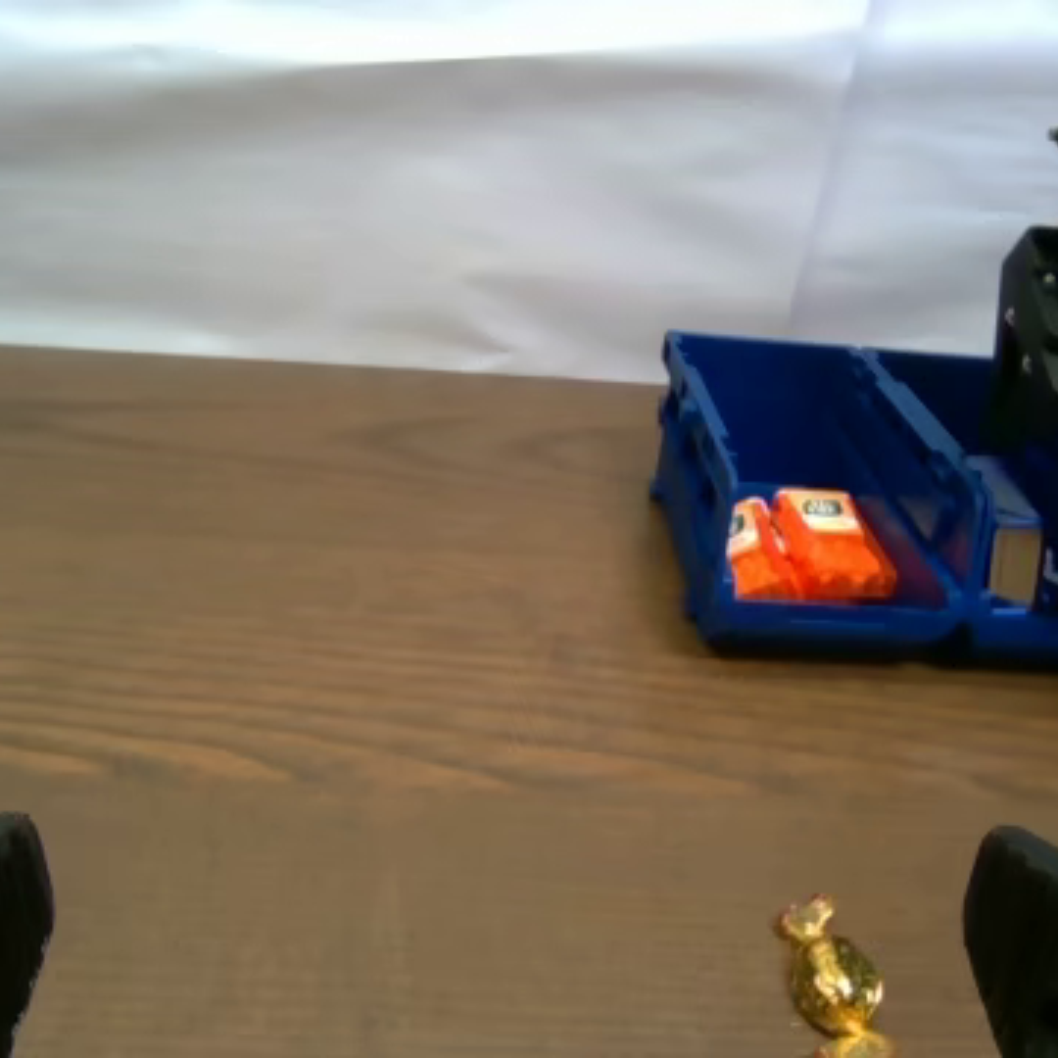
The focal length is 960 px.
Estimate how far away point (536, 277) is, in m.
0.570
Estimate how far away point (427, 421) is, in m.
0.550
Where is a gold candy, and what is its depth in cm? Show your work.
Pixel: (833, 971)
Endpoints: (793, 989), (876, 970)
Span in the image = √((876 - 793)² + (989 - 970)²) = 85 px
Actual span ≈ 2.4 cm
Distance = focal length · actual span / span in the image = 960 · 2.4 / 85 = 27.1 cm
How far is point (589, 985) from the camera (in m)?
0.263
